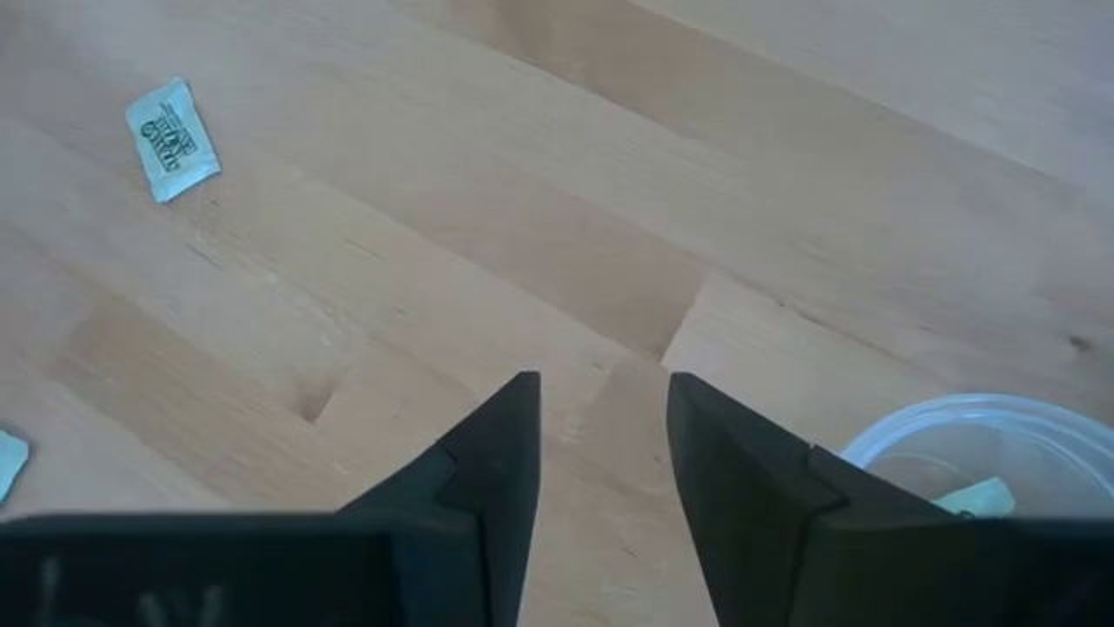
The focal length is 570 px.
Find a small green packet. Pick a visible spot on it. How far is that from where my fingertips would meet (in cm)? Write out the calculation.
Where the fingertips would meet: at (612, 409), depth ≈ 10.9 cm
Small green packet: at (171, 140), depth ≈ 27.9 cm
Ahead = object depth − fingertip depth = 27.9 − 10.9 = 17.0 cm
Right of the fingertips ≈ -20.2 cm
Down from the fingertips ≈ -10.5 cm
Total distance = √(ahead² + right² + down²) = √(17.0² + (-20.2)² + (-10.5)²) = 28.4 cm
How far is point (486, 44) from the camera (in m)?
0.268
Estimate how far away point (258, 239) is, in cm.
26.2
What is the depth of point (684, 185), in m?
0.243
